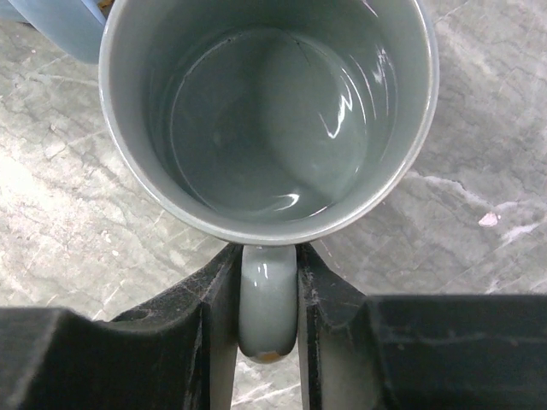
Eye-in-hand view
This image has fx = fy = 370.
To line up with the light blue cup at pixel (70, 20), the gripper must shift left.
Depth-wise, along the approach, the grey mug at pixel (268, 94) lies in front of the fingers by 5.2 centimetres.
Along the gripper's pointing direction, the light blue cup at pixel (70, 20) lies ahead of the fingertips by 4.3 centimetres.
